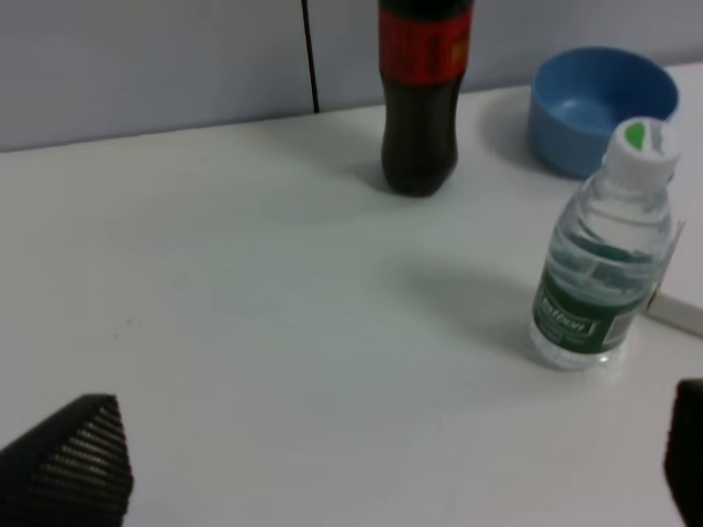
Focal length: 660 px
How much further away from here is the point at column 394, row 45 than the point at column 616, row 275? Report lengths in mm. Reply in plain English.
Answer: It's 86 mm farther away.
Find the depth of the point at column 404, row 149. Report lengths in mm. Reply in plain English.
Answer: I'd say 515 mm.
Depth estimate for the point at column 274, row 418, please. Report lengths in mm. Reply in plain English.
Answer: About 433 mm.
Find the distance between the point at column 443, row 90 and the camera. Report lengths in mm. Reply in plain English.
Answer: I'd say 473 mm.
